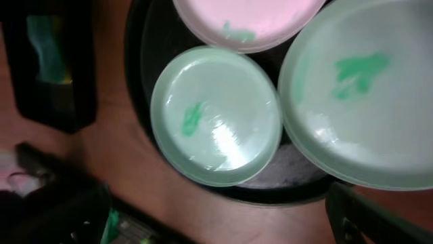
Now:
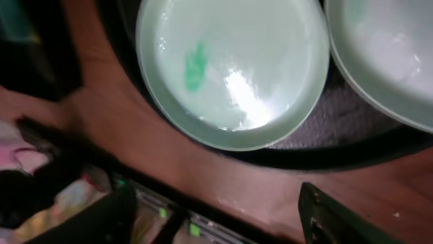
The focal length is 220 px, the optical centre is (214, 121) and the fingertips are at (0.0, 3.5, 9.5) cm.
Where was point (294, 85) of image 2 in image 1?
[260, 140]
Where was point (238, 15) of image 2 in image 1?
[225, 89]
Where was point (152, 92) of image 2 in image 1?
[156, 133]
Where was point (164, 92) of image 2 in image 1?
[165, 135]
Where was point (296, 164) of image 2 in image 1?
[262, 199]
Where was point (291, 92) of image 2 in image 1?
[258, 145]
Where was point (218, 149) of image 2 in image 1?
[202, 184]
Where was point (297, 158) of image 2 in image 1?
[262, 195]
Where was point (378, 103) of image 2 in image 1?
[315, 157]
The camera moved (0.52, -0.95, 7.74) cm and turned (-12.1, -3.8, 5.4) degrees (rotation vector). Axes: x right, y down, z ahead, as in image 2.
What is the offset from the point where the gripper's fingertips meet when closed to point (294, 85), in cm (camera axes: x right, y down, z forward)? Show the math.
In image 1: (260, 140)
Lens distortion: small
Without the rotation = (260, 140) rotated by (12.1, 3.8, -5.4) degrees = (275, 88)
Disparity in x = 275 − 294 = -19 px
Pixels from centre = 275 − 214 = 61 px
Depth = (focal length × move right − pixels from centre × move ahead) ÷ disparity = (220 × 0.52 − 61 × 7.74) ÷ (-19) = (114.4 − 472.14) ÷ (-19) = -357.74 ÷ (-19) = 18.8 cm
Right of the camera = (x − centre x) × depth ÷ focal length = (294 − 214) × 18.8 ÷ 220 = 6.8 cm
Down from the camera = (y − centre y) × depth ÷ focal length = (85 − 121) × 18.8 ÷ 220 = -3.1 cm
Offset = (right, down, depth) − fingertips = (6.8, -3.1, 18.8) − (0.0, 3.5, 9.5) = (6.8, -6.6, 9.3) cm
If I closed now, would that point be between the fingertips? no
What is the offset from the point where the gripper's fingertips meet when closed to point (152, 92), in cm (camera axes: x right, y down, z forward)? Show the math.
In image 1: (156, 133)
Lens distortion: small
Without the rotation = (156, 133) rotated by (12.1, 3.8, -5.4) degrees = (170, 91)
Disparity in x = 170 − 152 = 18 px
Pixels from centre = 170 − 214 = -44 px
Depth = (focal length × move right − pixels from centre × move ahead) ÷ disparity = (220 × 0.52 − (-44) × 7.74) ÷ 18 = (114.4 − (-340.56)) ÷ 18 = 454.96 ÷ 18 = 25.3 cm
Right of the camera = (x − centre x) × depth ÷ focal length = (152 − 214) × 25.3 ÷ 220 = -7.1 cm
Down from the camera = (y − centre y) × depth ÷ focal length = (92 − 121) × 25.3 ÷ 220 = -3.3 cm
Offset = (right, down, depth) − fingertips = (-7.1, -3.3, 25.3) − (0.0, 3.5, 9.5) = (-7.1, -6.8, 15.8) cm
If I closed now, would that point be between the fingertips? no
